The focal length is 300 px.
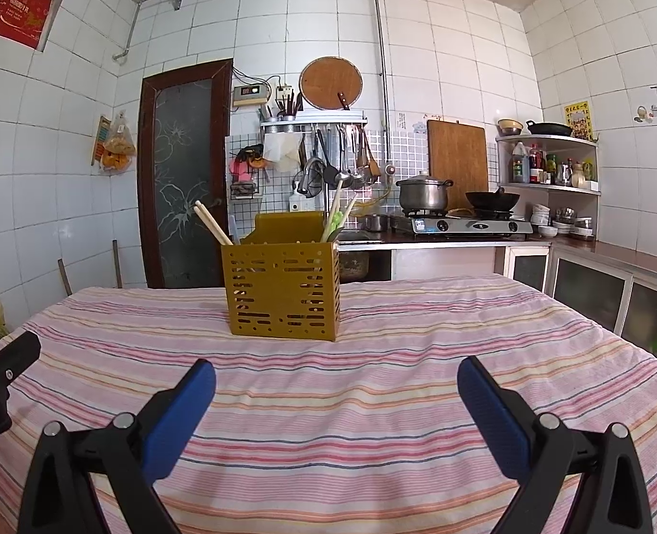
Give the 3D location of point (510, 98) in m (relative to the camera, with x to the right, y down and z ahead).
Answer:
(1.328, -1.257, 1.610)

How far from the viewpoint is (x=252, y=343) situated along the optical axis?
36.6cm

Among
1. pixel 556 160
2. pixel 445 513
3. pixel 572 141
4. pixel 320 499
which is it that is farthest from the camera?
pixel 556 160

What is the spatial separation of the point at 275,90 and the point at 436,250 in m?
1.27

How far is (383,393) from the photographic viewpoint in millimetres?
258

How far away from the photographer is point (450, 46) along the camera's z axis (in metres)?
1.51

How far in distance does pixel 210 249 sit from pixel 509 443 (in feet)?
6.01

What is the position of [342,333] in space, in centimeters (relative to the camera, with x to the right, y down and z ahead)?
(1.9, 9.0, 39.4)

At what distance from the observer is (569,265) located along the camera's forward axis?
43.54 inches

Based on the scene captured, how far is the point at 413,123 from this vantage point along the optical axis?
1617 mm

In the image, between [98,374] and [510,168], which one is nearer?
[98,374]

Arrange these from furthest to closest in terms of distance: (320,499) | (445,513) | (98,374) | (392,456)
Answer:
1. (98,374)
2. (392,456)
3. (320,499)
4. (445,513)

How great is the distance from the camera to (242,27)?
138.9 centimetres

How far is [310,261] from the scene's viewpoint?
1.205 feet

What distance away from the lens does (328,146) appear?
5.073ft

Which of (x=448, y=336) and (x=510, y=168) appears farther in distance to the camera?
(x=510, y=168)

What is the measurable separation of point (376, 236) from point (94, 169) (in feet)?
5.77

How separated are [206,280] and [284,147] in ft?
3.08

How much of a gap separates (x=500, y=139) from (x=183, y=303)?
81.28 inches

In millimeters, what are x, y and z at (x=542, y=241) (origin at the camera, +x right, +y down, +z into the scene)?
(1102, -137, 1233)

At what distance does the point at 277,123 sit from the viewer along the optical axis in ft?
4.83

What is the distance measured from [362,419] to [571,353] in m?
0.27
